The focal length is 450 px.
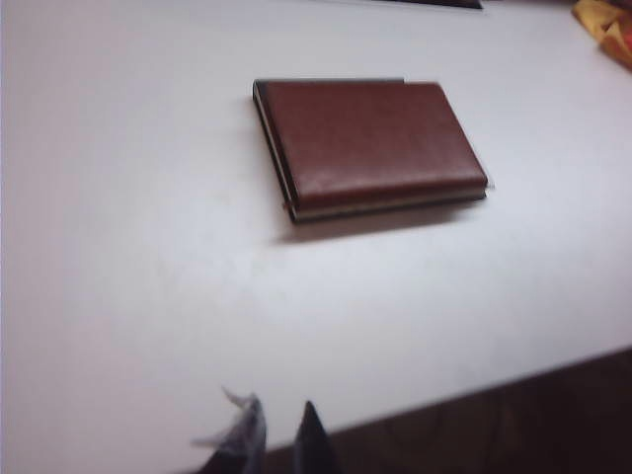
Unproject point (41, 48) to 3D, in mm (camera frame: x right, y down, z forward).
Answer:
(-301, -202, 477)

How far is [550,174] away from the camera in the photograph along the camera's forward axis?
59.4 centimetres

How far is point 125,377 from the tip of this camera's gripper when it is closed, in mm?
291

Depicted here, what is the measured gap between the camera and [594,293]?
0.509 m

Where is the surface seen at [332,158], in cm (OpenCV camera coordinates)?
(0.8, -8.0, 44.7)

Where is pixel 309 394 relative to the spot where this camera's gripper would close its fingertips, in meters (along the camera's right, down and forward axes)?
(-0.003, 0.091, 0.274)

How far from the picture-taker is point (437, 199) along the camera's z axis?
495mm

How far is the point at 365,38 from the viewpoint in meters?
0.639

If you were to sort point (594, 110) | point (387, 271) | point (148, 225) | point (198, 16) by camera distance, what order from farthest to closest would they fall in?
point (594, 110) > point (198, 16) > point (387, 271) > point (148, 225)

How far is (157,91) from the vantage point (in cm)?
48.9

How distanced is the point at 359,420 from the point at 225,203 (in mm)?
234

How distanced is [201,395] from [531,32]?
0.779 m

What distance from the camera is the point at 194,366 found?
0.357 m

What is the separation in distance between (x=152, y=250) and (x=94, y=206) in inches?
2.64

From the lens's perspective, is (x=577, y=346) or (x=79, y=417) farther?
(x=577, y=346)

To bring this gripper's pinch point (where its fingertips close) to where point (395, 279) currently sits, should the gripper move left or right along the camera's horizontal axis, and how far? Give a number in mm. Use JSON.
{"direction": "right", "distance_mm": 80}

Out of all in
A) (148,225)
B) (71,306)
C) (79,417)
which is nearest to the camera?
(79,417)

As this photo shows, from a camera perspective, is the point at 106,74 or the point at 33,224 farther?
the point at 106,74

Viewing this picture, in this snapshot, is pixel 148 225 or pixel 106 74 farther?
pixel 106 74

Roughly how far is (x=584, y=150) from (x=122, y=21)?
62.8 cm

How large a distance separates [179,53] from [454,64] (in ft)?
1.272

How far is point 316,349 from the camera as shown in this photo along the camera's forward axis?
15.36 inches

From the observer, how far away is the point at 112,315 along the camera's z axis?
361mm

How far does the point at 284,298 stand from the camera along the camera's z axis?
0.407 m

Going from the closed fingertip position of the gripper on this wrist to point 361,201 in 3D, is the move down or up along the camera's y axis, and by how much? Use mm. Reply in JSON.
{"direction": "up", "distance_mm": 74}

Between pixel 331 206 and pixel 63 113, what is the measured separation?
28.0 centimetres

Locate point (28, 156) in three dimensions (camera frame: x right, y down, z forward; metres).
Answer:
(-0.271, -0.075, 0.411)
